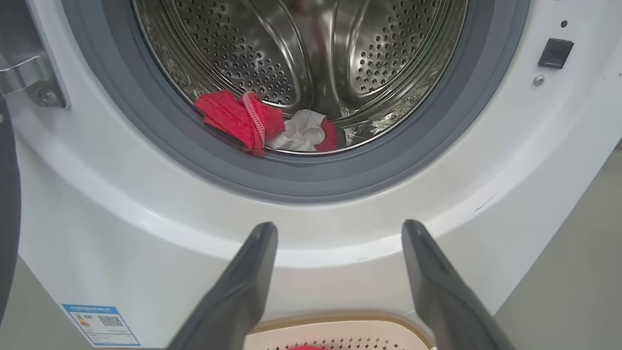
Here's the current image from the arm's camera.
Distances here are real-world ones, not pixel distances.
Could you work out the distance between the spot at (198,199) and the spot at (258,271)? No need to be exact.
Approx. 271 millimeters
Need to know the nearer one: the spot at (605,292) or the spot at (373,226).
The spot at (373,226)
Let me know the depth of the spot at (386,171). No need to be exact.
Approx. 321 millimeters
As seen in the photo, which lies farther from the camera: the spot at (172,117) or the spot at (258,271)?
The spot at (172,117)
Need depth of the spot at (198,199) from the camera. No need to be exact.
Approx. 341 millimeters
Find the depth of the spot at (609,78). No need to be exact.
Approx. 247 millimeters
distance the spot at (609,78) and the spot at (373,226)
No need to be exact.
Approx. 254 millimeters
